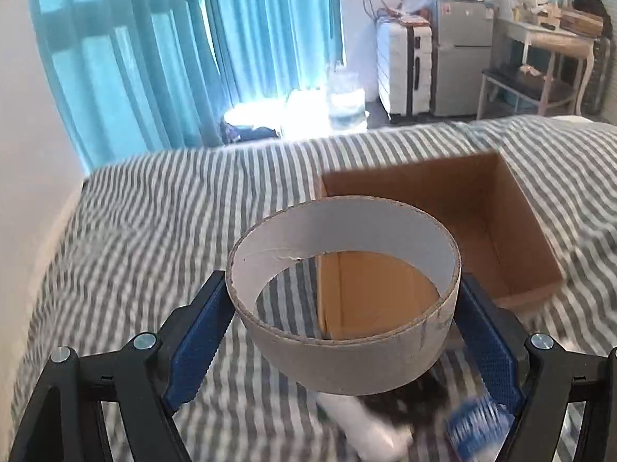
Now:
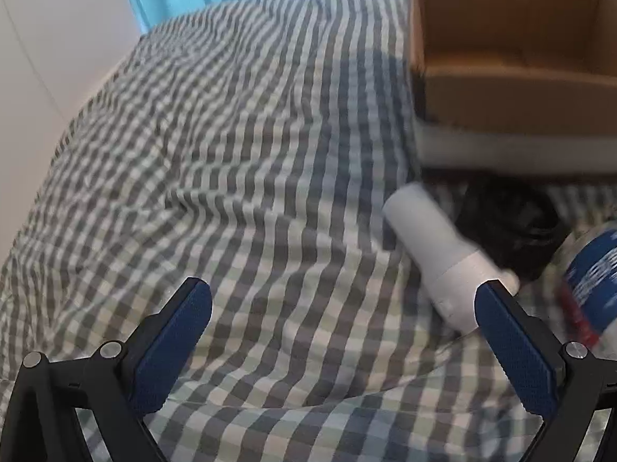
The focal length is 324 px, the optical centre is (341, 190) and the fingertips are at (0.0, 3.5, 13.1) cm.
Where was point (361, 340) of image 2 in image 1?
out of view
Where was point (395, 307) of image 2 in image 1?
[331, 457]
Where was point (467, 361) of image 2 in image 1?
out of view
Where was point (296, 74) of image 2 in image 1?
[232, 266]
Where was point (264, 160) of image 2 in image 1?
[223, 359]
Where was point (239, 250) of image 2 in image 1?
[224, 433]
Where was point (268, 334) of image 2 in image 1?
out of view
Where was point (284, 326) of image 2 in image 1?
out of view
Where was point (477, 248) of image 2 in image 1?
[381, 417]
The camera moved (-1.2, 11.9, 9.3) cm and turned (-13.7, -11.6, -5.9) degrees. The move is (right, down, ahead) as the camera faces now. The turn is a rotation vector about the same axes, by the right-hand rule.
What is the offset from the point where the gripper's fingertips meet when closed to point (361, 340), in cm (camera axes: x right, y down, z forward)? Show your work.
Match in image 1: out of view, so can't triangulate
Estimated depth ~ 17.0 cm
Right of the camera ~ 1.1 cm
Down from the camera ~ 8.6 cm
Offset = (right, down, depth) - fingertips = (1.1, 8.6, 17.0) - (0.0, 3.5, 13.1) = (1.1, 5.1, 3.9) cm
Is that point where the fingertips would close? no
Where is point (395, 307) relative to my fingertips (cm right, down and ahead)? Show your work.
Match in image 1: (331, 457)
Lens distortion: too large to triangulate
Estimated depth ~ 18.6 cm
Right of the camera ~ 3.2 cm
Down from the camera ~ 7.1 cm
Offset = (right, down, depth) - fingertips = (3.2, 7.1, 18.6) - (0.0, 3.5, 13.1) = (3.2, 3.6, 5.5) cm
Is that point where the fingertips would close? no
